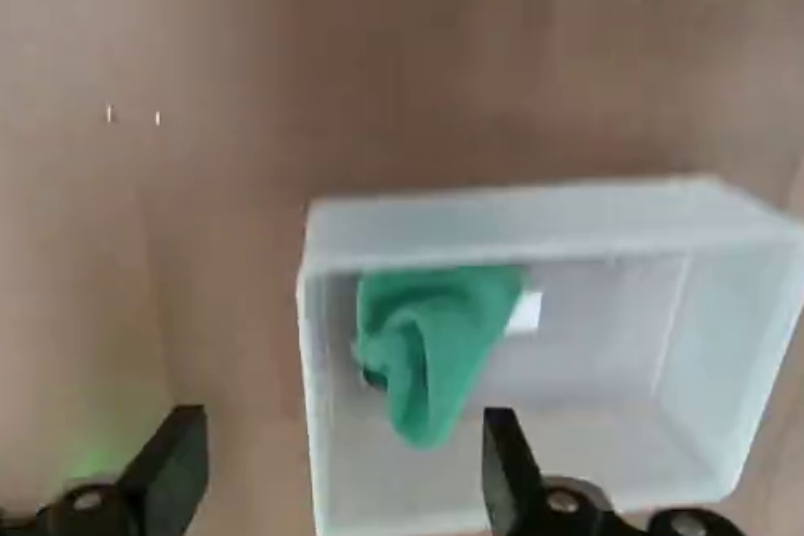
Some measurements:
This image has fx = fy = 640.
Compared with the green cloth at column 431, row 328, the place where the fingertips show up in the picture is lower.
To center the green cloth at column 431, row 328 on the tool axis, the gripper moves 4 cm to the right and 6 cm down.
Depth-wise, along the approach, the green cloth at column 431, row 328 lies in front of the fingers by 27 cm.
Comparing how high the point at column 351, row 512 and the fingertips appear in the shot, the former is lower.
